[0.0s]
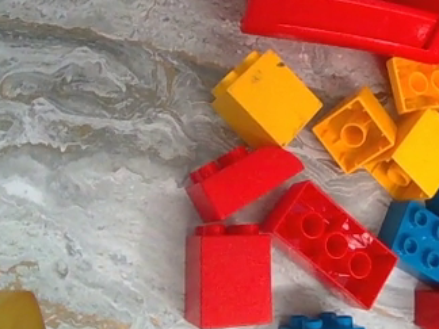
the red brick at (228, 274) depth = 23.4 cm
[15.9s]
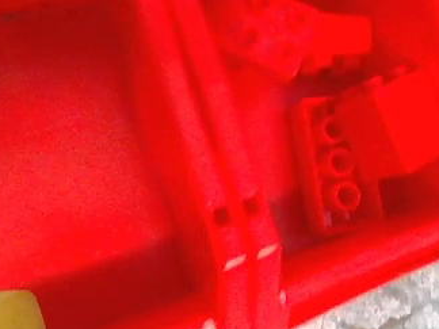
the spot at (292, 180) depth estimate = 26.1 cm
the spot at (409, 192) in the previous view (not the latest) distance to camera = 28.4 cm
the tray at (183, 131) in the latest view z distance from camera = 18.0 cm
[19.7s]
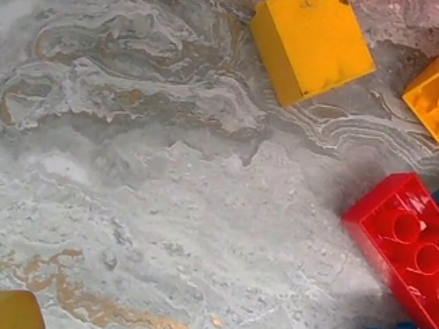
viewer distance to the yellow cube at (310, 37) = 19.2 cm
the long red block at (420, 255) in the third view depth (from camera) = 21.2 cm
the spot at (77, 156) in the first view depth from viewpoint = 25.5 cm
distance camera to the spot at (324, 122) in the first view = 27.5 cm
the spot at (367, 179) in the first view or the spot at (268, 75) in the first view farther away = The spot at (367, 179) in the first view
